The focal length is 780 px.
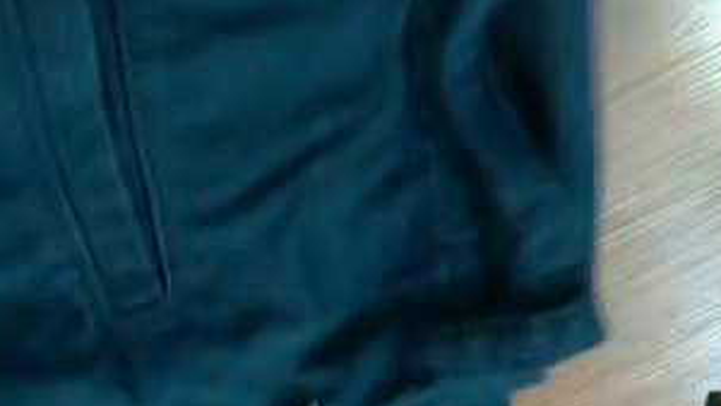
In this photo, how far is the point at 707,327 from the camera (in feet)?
0.788

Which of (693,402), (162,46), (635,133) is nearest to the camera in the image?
(162,46)

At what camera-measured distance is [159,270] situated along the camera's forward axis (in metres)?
0.212

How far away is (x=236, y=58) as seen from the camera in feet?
0.622

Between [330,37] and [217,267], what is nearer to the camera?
[330,37]

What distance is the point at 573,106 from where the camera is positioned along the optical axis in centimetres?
20.0

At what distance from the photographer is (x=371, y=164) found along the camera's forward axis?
0.204 m

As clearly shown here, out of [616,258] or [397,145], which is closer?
[397,145]

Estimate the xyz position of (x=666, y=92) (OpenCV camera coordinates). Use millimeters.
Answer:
(84, -30, 203)

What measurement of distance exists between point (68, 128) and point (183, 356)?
0.067 metres

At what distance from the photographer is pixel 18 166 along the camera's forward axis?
197mm

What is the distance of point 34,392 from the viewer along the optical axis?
0.728 feet

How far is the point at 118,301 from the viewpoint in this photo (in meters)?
0.214

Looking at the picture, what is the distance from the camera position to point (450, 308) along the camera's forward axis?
224 mm

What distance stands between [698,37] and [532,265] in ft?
0.258

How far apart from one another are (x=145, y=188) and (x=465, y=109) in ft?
0.262

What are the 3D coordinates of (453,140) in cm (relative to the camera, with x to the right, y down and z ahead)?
(2.4, -1.6, 20.2)

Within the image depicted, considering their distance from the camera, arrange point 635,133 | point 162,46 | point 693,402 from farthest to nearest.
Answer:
point 693,402 → point 635,133 → point 162,46

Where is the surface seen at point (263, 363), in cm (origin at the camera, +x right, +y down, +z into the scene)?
(-2.5, 4.4, 22.5)

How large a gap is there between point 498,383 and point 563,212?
58 mm

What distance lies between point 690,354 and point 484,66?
0.125 m

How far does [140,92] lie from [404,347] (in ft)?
0.320
